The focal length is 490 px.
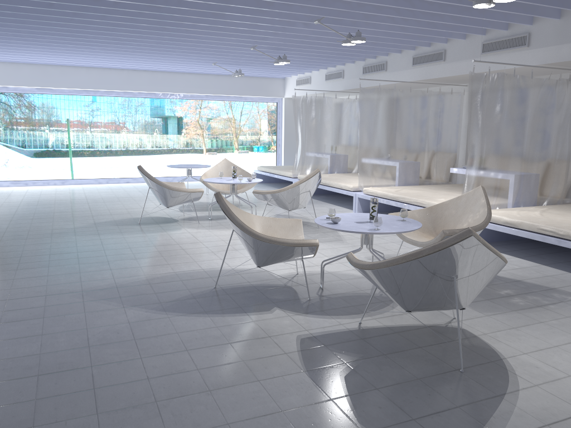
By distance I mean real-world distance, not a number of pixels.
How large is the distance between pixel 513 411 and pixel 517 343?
0.80 meters

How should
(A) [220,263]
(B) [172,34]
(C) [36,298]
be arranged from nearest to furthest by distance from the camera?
(C) [36,298], (A) [220,263], (B) [172,34]

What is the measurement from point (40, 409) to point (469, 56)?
251 inches

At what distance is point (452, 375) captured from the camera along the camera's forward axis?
2.54 meters

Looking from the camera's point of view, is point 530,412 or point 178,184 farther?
point 178,184

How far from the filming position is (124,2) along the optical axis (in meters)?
5.19

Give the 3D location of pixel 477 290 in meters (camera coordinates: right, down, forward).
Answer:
(1.09, 0.43, 2.81)

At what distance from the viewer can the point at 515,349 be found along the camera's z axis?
112 inches

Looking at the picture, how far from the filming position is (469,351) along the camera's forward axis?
281 cm

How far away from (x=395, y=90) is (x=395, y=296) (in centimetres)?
531

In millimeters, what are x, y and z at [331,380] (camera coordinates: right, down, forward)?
(229, 832, 2462)

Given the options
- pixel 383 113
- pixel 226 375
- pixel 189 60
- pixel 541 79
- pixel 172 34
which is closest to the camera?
pixel 226 375

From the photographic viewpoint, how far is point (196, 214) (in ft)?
23.4

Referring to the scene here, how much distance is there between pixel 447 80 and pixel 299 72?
423 centimetres

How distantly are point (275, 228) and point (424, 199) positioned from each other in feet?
8.69

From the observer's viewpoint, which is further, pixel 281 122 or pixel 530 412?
pixel 281 122

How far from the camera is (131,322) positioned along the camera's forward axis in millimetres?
3160

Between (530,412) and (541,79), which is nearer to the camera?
(530,412)

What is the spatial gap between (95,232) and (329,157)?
506 cm

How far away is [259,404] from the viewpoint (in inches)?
88.4

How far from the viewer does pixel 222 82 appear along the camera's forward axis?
449 inches

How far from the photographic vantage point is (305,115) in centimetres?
935

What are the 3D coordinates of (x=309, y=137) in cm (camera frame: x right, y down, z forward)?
(46, -145, 944)
